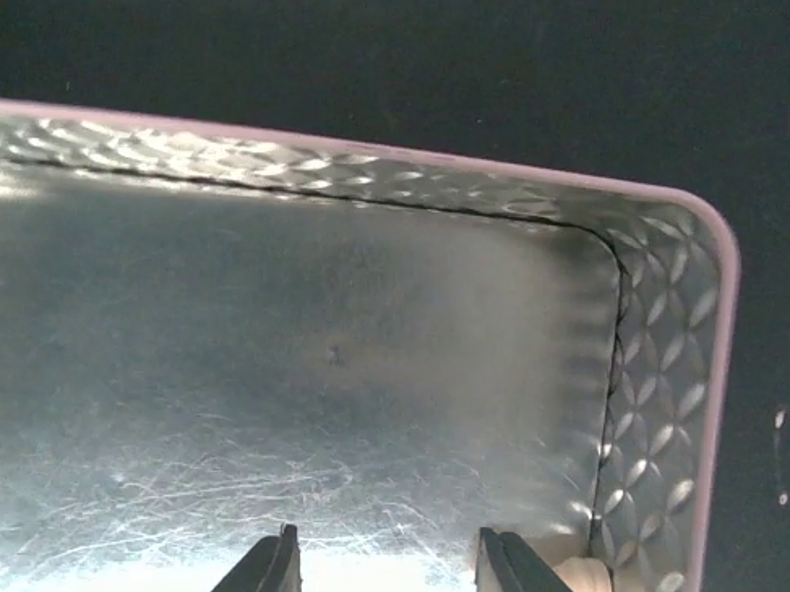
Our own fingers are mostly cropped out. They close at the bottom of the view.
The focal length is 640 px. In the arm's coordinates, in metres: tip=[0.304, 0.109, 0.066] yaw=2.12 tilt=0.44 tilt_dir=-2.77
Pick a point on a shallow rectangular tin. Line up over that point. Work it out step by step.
Shallow rectangular tin: at (156, 338)
Spot straight below the gripper: (369, 482)
Gap right in the image ≈ -0.049 m
Gap up in the image ≈ 0.035 m
Image right, in the arm's axes = (cos(yaw), sin(yaw)) = (cos(2.12), sin(2.12)) = (-0.522, 0.853)
Image up, in the arm's axes = (-sin(yaw), cos(yaw)) = (-0.853, -0.522)
Move = gap right * image right + gap up * image up = -0.049 * (-0.522, 0.853) + 0.035 * (-0.853, -0.522) = (-0.004, -0.060) m
New position = tip + move = (0.304, 0.109) + (-0.004, -0.060) = (0.300, 0.049) m
Length of the move = sqrt((-0.004)^2 + (-0.060)^2) = 0.060 m
Already lined up (within 0.02 m)? 0.060 >= 0.02, so no
